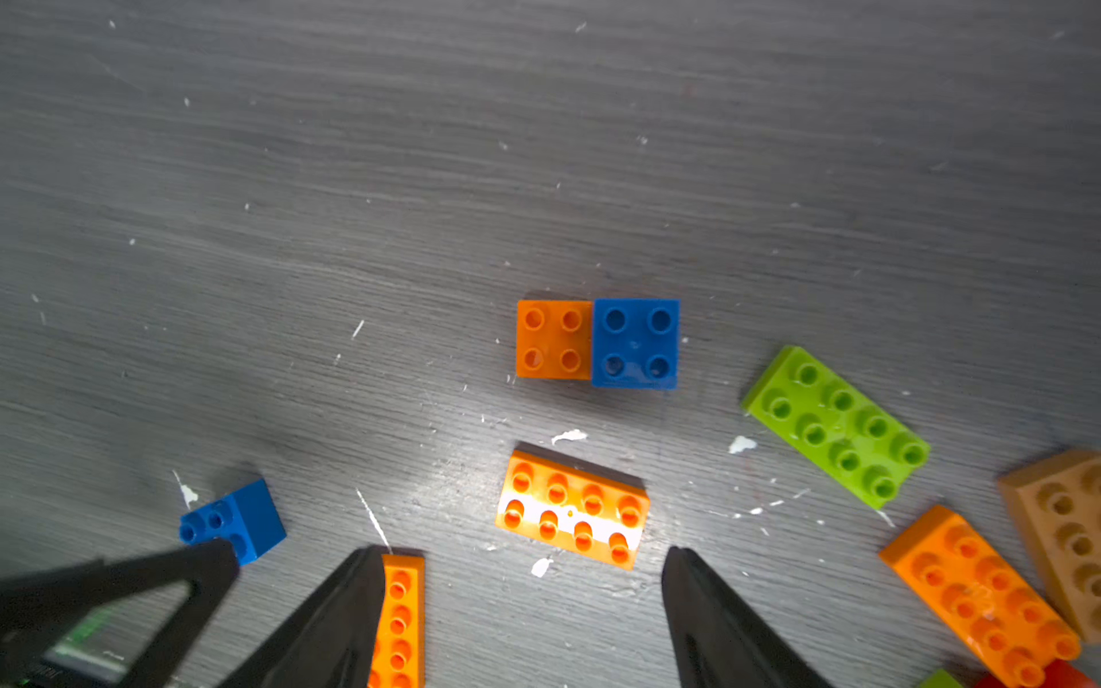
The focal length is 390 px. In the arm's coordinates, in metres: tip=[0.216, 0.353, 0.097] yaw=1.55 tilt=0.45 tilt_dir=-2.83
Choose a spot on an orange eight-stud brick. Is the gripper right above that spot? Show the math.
Orange eight-stud brick: pixel (571, 509)
Where the gripper would land: (565, 460)
Error right in the picture ≈ 0.003 m
Error up in the picture ≈ -0.019 m
Picture right, in the arm's axes = (cos(yaw), sin(yaw)) = (cos(1.55), sin(1.55)) = (0.021, 1.000)
Picture up, in the arm's axes = (-sin(yaw), cos(yaw)) = (-1.000, 0.021)
Move = error right × picture right + error up × picture up = 0.003 × (0.021, 1.000) + (-0.019) × (-1.000, 0.021) = (0.019, 0.003) m
Goal = tip + move = (0.216, 0.353) + (0.019, 0.003) = (0.235, 0.356) m
Length of the move = √(0.019² + 0.003²) = 0.019 m
Lined up (within 0.02 m)? 0.019 < 0.02, so yes
